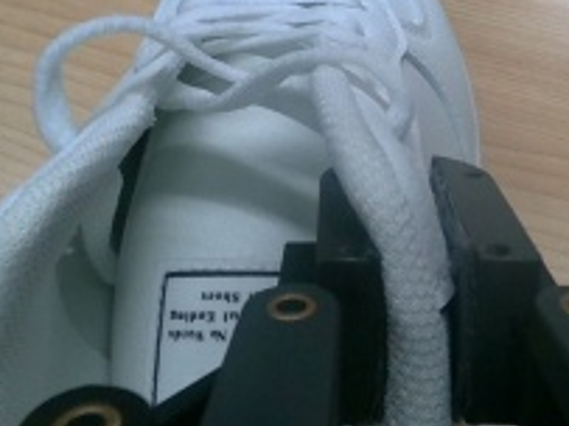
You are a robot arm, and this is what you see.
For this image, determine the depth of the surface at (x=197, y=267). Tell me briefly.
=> That's 11.2 centimeters.
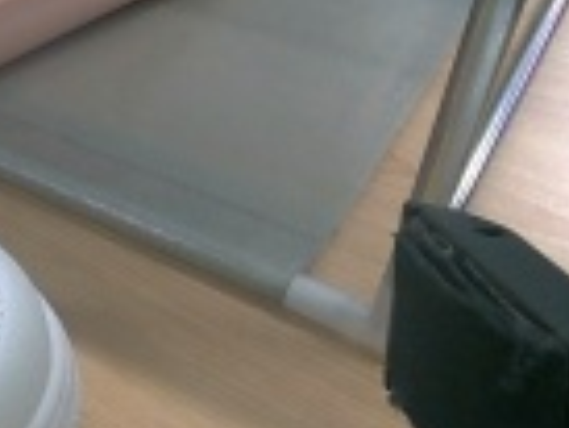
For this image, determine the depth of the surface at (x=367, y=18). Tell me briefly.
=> That's 39.4 centimeters.
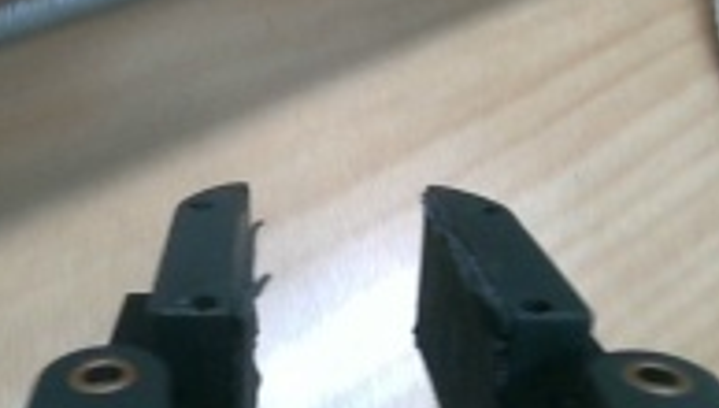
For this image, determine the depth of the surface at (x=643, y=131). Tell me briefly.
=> That's 20.6 centimeters.
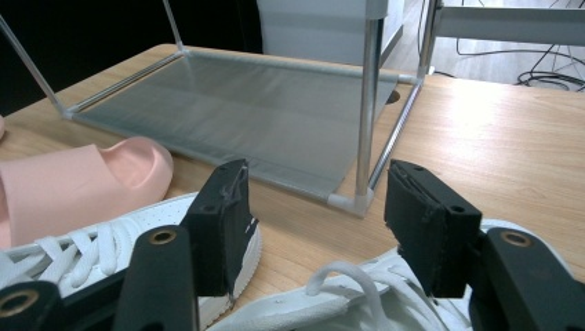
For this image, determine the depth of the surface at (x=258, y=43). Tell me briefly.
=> That's 190.9 centimeters.
